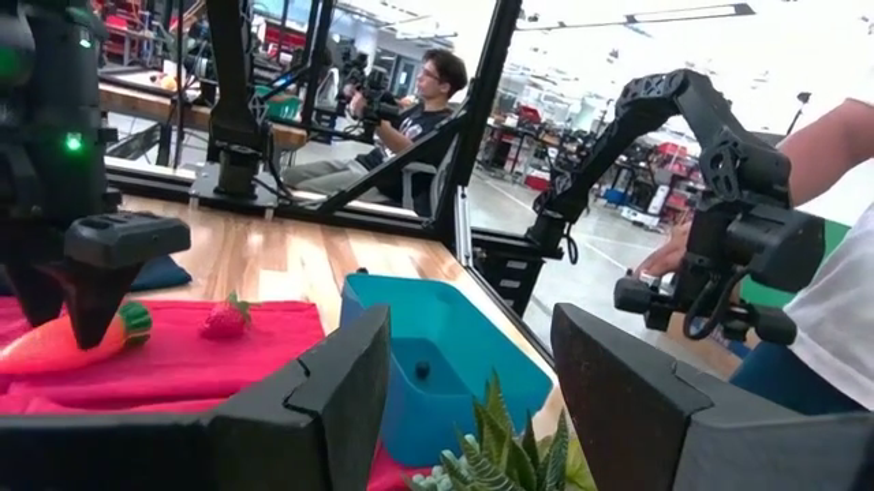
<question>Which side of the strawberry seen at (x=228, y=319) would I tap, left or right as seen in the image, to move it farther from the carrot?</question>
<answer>left</answer>
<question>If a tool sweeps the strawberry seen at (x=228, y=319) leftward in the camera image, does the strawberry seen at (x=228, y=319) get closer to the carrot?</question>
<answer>yes</answer>
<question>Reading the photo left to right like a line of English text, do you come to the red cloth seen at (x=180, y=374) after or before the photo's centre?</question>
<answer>before</answer>
